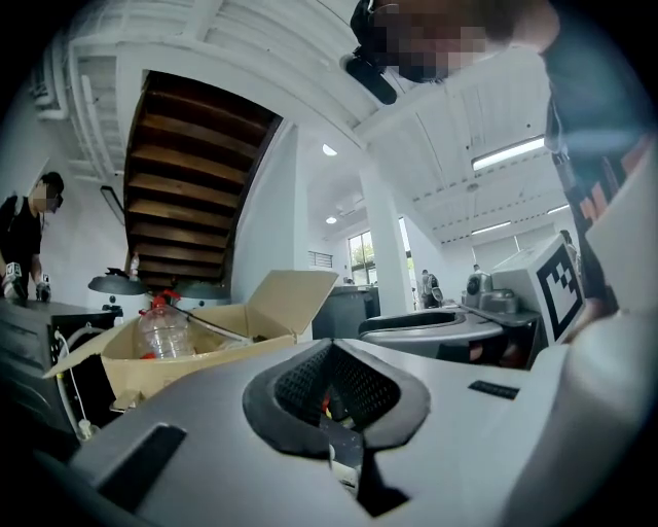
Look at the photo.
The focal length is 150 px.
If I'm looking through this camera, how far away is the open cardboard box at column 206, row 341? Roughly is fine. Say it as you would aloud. Sixty-four centimetres
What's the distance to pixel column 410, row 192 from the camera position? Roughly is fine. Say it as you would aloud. Two hundred fifty-six centimetres
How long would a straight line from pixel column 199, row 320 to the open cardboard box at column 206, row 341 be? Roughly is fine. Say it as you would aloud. Twenty centimetres
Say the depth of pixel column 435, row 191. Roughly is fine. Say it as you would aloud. Two hundred forty-nine centimetres
